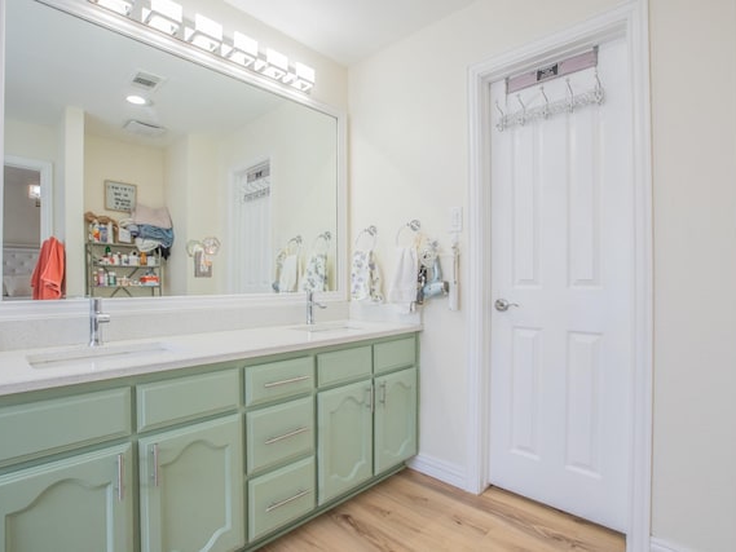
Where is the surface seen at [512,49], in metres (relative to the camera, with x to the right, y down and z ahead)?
(0.66, -1.03, 1.88)

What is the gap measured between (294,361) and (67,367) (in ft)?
2.39

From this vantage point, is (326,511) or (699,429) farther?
(326,511)

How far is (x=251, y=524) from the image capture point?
1461 millimetres

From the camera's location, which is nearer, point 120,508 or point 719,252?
point 120,508

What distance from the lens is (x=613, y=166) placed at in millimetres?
1697

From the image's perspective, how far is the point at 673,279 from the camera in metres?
1.48

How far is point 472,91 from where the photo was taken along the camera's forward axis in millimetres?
2006

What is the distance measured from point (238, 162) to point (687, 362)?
2073 millimetres

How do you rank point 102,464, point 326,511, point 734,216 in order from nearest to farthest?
1. point 102,464
2. point 734,216
3. point 326,511

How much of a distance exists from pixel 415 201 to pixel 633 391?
1.30 metres

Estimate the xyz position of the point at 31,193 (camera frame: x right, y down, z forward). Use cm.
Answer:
(-120, -29, 143)

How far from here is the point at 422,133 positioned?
87.1 inches

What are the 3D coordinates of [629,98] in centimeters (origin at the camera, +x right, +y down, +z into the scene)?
(100, -68, 160)

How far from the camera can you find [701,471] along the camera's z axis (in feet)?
4.68

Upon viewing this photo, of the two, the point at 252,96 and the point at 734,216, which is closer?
the point at 734,216

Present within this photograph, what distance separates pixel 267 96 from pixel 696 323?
212cm

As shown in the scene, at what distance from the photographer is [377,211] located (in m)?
2.42

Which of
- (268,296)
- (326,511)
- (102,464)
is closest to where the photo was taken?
(102,464)

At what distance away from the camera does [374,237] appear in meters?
2.43

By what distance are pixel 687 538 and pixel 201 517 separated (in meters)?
1.66

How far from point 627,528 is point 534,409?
524 mm

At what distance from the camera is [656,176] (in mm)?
1512
